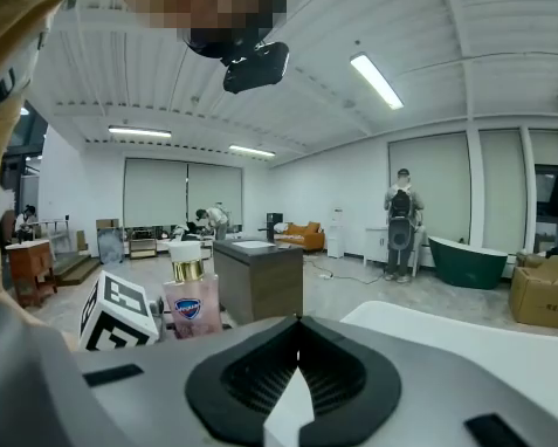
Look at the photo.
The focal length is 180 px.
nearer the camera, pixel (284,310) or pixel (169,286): pixel (169,286)
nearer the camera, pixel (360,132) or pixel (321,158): pixel (360,132)
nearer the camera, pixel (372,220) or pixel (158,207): pixel (372,220)
